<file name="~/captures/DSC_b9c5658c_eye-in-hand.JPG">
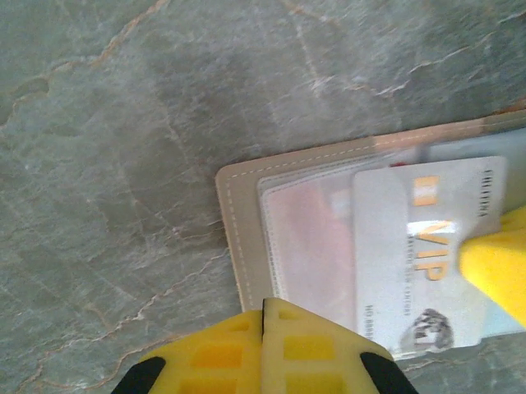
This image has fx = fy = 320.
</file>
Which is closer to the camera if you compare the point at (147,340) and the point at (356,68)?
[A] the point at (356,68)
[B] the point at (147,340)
[A] the point at (356,68)
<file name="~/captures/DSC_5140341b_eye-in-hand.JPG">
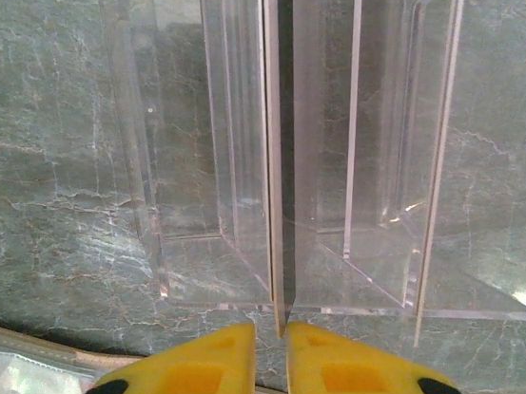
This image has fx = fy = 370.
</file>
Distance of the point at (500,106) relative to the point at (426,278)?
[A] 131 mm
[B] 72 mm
[B] 72 mm
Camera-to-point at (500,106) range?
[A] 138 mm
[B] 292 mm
[A] 138 mm
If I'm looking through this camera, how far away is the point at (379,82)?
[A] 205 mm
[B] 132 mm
[B] 132 mm
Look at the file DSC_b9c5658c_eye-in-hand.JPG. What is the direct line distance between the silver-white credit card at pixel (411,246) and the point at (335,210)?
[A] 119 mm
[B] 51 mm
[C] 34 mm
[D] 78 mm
[C] 34 mm
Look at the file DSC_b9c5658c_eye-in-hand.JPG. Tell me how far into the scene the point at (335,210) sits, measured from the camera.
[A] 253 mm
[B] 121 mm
[B] 121 mm
